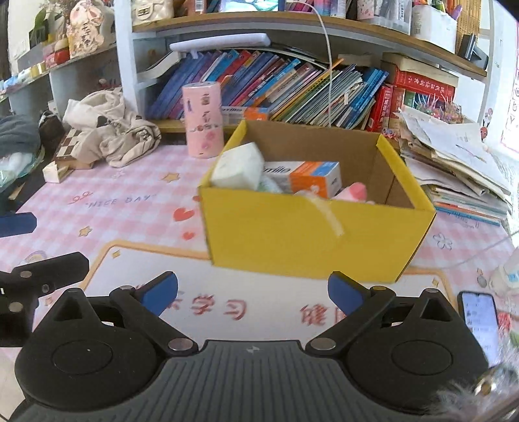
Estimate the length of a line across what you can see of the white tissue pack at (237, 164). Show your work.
Real span ≈ 5.1 cm
Edge pixels: (216, 163), (263, 167)
Span in pixels = √((263 − 216)² + (167 − 163)²) = 47 px
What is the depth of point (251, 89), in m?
0.557
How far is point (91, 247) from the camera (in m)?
0.314
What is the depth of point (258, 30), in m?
0.517
